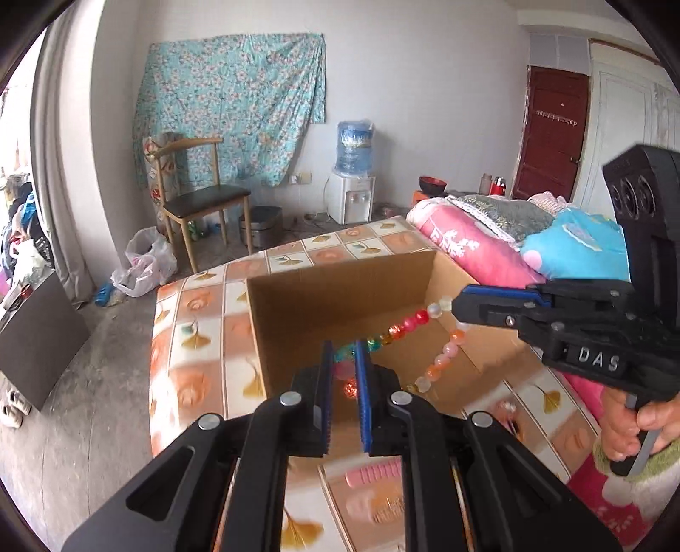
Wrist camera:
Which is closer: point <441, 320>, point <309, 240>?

The closer one is point <441, 320>.

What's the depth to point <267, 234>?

It's about 56.6in away.

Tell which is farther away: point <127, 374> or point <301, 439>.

Point <127, 374>, it's more distant.

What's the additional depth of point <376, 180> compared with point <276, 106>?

Roughly 21.3in.

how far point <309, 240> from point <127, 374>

About 35.4in, straight-line.

